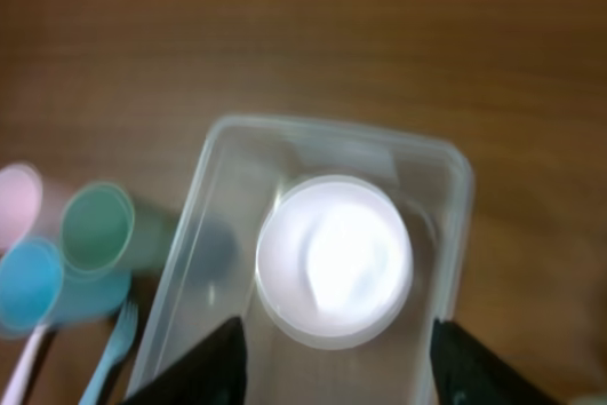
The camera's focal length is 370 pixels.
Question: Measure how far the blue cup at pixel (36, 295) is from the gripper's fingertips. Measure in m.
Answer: My estimate: 0.37 m.

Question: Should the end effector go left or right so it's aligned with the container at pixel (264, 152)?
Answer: Going by the photo, left.

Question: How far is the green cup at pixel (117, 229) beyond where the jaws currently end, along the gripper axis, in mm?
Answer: The green cup at pixel (117, 229): 220 mm.

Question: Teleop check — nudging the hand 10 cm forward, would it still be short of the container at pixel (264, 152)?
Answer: Yes.

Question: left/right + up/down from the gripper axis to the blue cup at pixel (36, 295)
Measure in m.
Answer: You'd move 0.28 m left and 0.14 m down.

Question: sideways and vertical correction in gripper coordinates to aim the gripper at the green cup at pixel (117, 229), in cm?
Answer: Move 21 cm left and 9 cm down.

